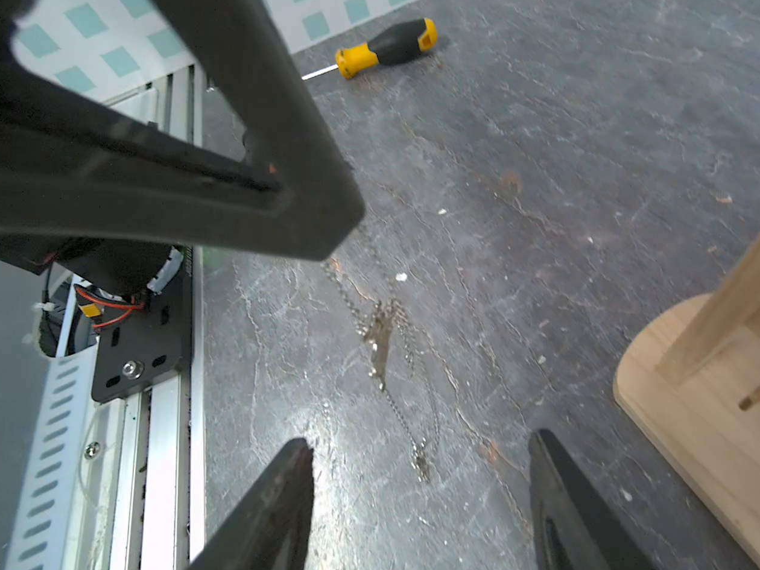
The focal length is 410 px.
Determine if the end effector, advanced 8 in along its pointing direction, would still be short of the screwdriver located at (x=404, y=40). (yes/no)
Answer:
yes
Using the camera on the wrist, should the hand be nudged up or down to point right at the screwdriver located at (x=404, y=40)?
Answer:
up
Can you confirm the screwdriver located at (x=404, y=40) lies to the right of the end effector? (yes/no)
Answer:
no
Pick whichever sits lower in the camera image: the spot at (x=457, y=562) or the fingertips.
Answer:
the spot at (x=457, y=562)
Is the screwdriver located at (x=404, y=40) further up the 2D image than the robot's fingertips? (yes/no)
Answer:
yes
